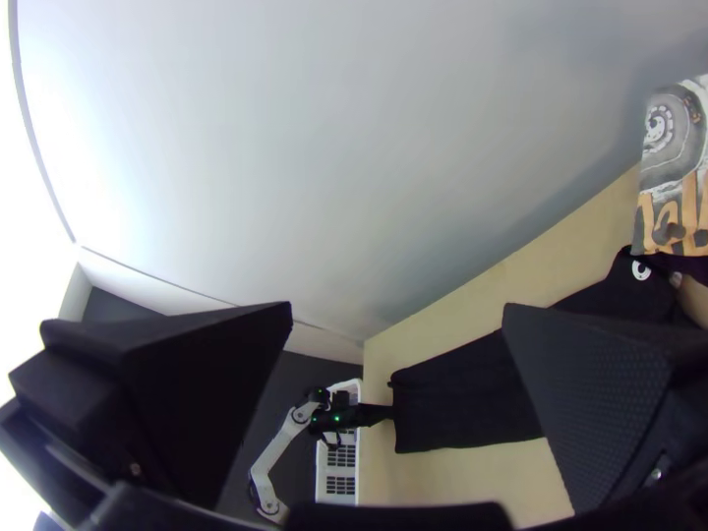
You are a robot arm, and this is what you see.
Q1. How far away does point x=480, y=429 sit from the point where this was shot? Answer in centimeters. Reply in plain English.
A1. In camera coordinates, point x=480, y=429 has a depth of 54.1 centimeters.

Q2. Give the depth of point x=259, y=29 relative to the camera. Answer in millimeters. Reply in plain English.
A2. The camera sees point x=259, y=29 at a depth of 390 millimeters.

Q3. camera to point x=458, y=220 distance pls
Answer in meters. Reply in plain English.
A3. Relative to the camera, point x=458, y=220 sits at a depth of 0.725 meters.

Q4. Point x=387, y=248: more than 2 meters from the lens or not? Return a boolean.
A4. False

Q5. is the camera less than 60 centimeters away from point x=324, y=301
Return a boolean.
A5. False

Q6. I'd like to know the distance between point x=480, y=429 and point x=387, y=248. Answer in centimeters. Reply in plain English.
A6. A straight line from point x=480, y=429 to point x=387, y=248 would be 48.7 centimeters long.

